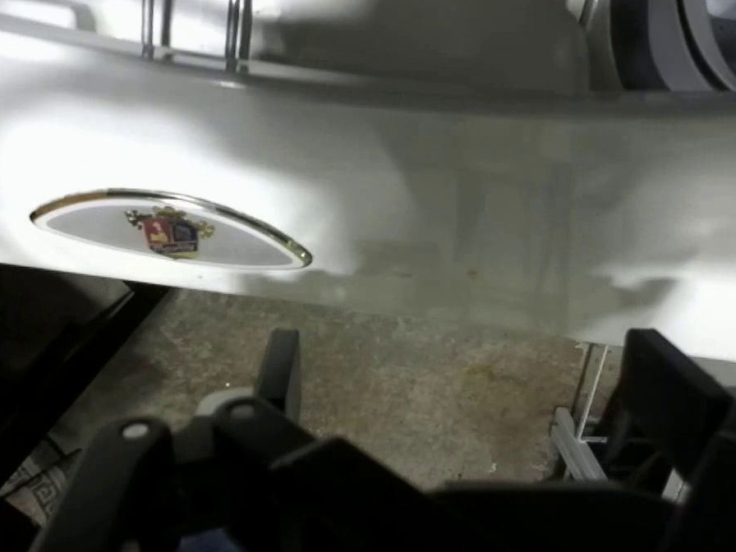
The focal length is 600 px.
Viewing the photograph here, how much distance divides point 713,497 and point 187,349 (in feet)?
4.097

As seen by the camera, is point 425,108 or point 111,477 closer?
point 111,477

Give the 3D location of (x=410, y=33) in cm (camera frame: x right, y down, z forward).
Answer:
(1.6, -9.0, 22.5)

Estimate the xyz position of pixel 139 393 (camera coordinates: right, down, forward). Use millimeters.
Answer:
(-500, 258, 1300)

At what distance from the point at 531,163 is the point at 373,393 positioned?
121.9cm

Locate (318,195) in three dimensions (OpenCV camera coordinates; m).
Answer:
(-0.015, -0.024, 0.178)

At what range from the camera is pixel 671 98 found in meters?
0.163

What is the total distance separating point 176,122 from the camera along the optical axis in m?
0.158

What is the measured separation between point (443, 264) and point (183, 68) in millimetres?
100

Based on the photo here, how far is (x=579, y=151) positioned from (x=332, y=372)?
118.7 centimetres

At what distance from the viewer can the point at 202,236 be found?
194mm

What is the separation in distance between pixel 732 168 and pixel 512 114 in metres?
0.065

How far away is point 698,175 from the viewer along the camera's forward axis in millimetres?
170

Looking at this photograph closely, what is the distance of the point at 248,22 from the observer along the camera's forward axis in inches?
8.01

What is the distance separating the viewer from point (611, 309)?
21.7 centimetres

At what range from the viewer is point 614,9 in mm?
600

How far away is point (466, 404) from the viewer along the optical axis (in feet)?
4.499

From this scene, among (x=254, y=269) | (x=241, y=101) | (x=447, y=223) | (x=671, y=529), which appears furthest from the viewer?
(x=254, y=269)

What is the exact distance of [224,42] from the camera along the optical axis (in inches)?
8.02

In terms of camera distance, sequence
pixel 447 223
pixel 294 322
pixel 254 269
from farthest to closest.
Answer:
pixel 294 322
pixel 254 269
pixel 447 223

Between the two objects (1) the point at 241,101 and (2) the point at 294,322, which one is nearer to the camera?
(1) the point at 241,101

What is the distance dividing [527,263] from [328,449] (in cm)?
12.3

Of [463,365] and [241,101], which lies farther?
[463,365]
